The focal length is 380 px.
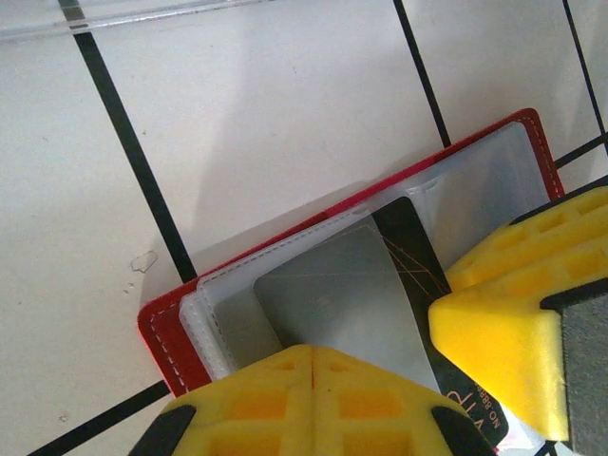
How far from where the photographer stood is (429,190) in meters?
0.117

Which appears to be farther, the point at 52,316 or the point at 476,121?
the point at 476,121

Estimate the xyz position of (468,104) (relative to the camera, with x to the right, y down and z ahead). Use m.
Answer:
(0.063, -0.048, 0.141)

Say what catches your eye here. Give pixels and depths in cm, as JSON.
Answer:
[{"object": "silvery grey credit card", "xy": [332, 294], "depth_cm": 9.9}, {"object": "dark credit card", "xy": [409, 249], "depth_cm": 10.9}]

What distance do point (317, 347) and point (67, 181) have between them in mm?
69

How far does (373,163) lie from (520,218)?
0.051m

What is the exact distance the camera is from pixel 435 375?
11.0 centimetres

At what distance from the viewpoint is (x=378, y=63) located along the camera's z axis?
0.406 ft

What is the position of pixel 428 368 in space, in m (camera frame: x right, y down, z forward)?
(0.037, 0.040, 0.110)

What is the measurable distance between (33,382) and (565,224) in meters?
0.135

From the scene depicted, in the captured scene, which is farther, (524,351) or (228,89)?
(228,89)

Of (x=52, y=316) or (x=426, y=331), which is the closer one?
(x=52, y=316)

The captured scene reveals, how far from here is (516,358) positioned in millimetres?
83

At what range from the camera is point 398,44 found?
12.8 centimetres

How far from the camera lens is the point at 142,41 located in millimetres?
93

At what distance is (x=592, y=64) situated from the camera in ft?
0.582

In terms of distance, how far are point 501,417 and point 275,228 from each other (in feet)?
0.310

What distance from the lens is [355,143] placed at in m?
0.118
